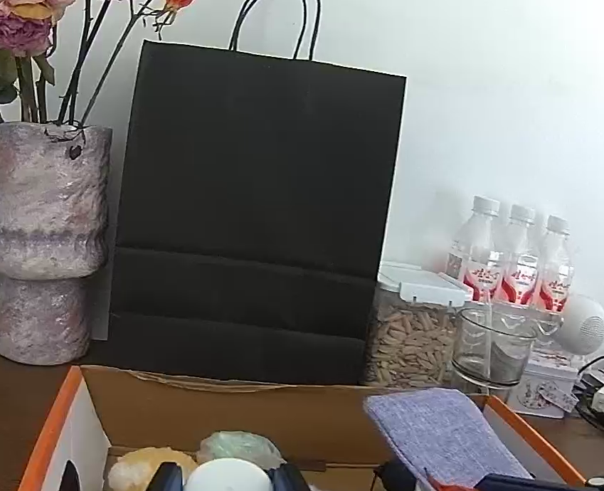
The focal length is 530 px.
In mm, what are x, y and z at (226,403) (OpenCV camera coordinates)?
(-54, 113, 367)

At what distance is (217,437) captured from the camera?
30.1 centimetres

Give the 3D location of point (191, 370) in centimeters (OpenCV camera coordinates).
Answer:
(-11.0, 12.3, 50.8)

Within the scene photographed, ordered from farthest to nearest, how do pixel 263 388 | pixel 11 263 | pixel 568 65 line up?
pixel 568 65, pixel 11 263, pixel 263 388

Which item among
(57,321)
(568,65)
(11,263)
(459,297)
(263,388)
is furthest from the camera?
(568,65)

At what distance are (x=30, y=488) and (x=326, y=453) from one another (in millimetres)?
246

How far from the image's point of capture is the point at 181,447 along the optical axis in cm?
36.6

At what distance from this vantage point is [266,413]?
375 millimetres

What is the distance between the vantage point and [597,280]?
72.3cm

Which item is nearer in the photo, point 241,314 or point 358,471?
point 358,471

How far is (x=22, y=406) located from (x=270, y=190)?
300 millimetres

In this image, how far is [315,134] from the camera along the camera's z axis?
0.499 m

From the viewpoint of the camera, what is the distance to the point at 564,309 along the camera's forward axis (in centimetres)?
66.9

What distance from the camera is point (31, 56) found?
0.393 m

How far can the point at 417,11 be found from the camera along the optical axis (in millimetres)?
609

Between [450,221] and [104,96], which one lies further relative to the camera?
[450,221]

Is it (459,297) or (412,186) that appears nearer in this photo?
(459,297)

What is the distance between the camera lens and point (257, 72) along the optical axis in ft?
1.604

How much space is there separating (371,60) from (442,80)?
94 mm

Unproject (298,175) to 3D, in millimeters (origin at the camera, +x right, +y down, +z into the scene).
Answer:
(-3, -66, 501)

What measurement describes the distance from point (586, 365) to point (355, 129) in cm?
47.9

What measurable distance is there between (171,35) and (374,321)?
38.6cm

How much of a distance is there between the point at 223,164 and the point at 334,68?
141 mm
